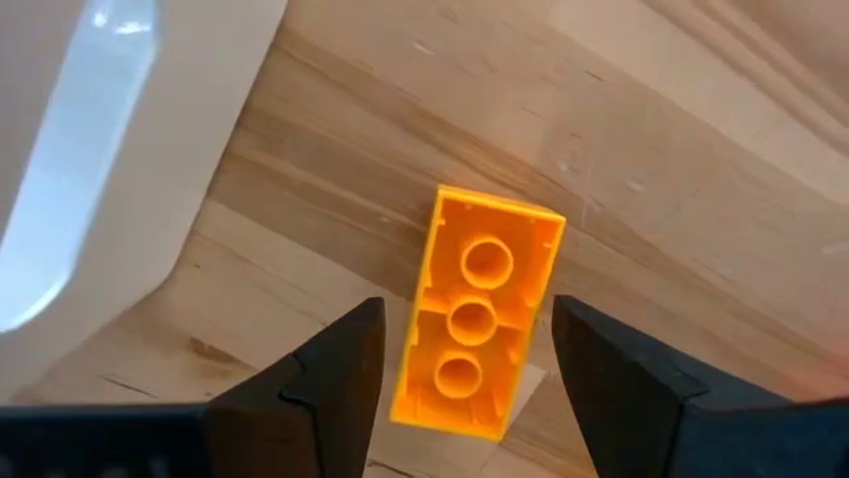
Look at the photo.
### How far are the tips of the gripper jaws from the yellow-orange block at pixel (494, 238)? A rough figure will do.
Around 2 centimetres to the yellow-orange block at pixel (494, 238).

